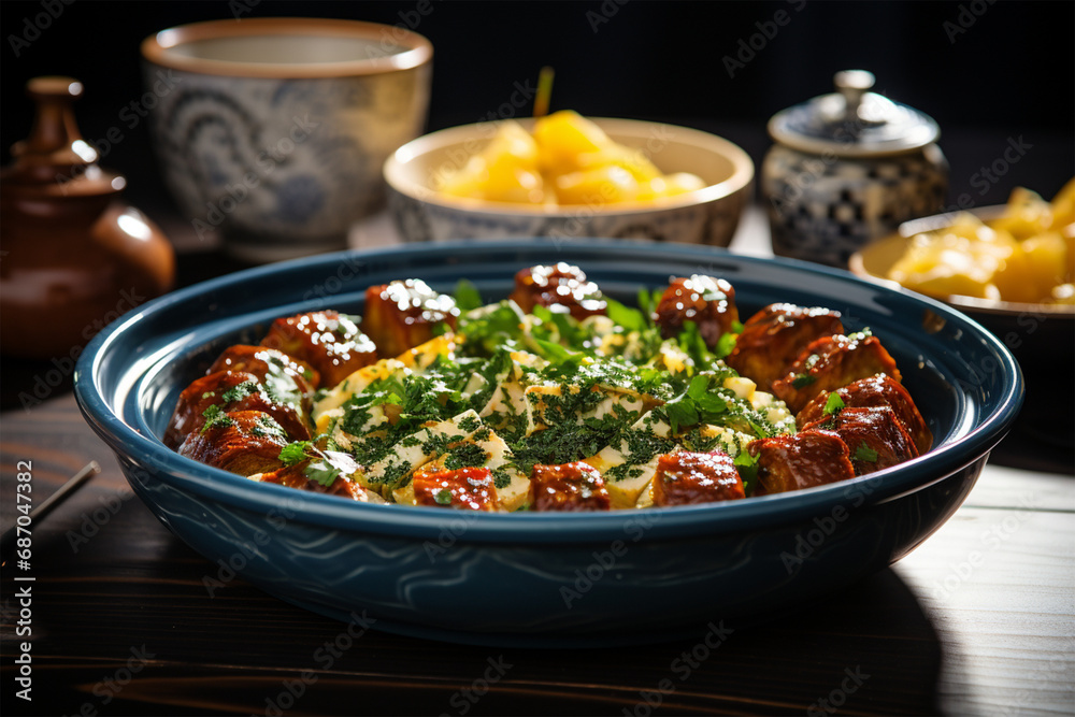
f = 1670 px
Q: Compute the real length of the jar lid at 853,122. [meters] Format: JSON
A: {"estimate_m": 0.082}
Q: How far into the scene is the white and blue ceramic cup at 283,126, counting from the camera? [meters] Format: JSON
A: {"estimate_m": 0.809}
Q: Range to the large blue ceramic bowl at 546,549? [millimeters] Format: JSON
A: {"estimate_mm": 507}
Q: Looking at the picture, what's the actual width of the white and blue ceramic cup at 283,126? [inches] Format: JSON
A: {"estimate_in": 5.5}
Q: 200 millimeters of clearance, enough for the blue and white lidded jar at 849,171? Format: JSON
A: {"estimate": true}
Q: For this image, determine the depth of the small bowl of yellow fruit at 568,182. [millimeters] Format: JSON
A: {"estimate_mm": 798}
